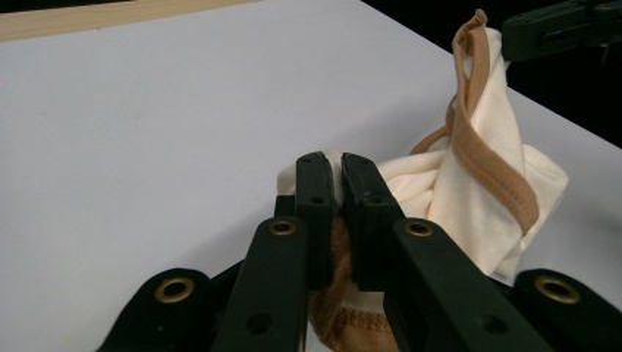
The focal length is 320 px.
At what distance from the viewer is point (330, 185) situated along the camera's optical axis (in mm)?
97

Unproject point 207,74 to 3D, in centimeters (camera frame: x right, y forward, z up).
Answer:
(-10.1, 31.1, 10.0)

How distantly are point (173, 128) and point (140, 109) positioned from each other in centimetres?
3.5

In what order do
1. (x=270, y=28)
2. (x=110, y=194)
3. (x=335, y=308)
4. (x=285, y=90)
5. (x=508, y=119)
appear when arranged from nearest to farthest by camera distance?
(x=335, y=308)
(x=508, y=119)
(x=110, y=194)
(x=285, y=90)
(x=270, y=28)

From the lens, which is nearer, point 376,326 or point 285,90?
point 376,326

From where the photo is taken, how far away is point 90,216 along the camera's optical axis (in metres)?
0.194

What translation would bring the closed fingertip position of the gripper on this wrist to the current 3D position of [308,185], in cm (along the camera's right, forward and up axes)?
(-1.0, -2.0, -0.1)

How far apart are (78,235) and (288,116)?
0.599ft

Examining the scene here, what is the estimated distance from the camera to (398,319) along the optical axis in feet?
0.242

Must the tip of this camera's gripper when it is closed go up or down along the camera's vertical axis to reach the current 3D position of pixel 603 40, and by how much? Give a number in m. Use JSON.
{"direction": "up", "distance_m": 0.081}

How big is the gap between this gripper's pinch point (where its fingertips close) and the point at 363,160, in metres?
0.011

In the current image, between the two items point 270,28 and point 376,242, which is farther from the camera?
point 270,28

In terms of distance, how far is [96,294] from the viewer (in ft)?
0.548

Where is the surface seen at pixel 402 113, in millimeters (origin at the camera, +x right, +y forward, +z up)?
(98, 338, 66)

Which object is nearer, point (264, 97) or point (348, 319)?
point (348, 319)

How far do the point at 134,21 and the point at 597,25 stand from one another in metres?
0.441

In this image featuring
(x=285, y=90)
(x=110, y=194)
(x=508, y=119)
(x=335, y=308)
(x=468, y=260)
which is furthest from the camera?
(x=285, y=90)

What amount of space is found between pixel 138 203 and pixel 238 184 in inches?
2.59

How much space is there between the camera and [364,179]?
0.312 ft

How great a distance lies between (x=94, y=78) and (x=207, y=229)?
0.183 m

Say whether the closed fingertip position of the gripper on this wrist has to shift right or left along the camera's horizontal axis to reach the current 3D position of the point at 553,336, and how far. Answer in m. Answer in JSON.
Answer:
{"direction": "right", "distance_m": 0.031}

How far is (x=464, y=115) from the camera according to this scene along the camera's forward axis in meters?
0.159

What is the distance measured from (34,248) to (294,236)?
18.4 cm

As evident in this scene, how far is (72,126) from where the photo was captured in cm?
23.5

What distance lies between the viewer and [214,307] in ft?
0.215

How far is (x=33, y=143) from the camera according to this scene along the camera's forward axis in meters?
0.219

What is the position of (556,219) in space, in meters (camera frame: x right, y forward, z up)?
(0.218, 0.280, -0.038)
